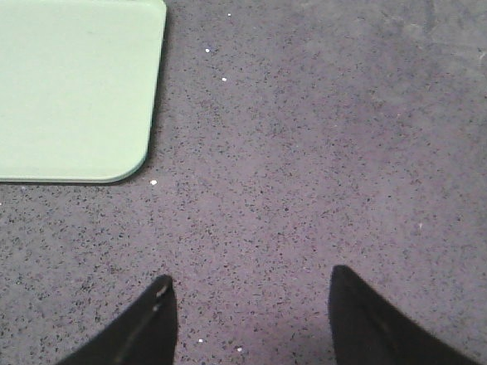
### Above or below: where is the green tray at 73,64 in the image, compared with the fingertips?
above

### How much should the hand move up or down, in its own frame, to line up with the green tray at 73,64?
1.7 inches up

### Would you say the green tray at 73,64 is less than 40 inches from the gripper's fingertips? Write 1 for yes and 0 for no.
1

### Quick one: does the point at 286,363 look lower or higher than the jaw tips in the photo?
lower

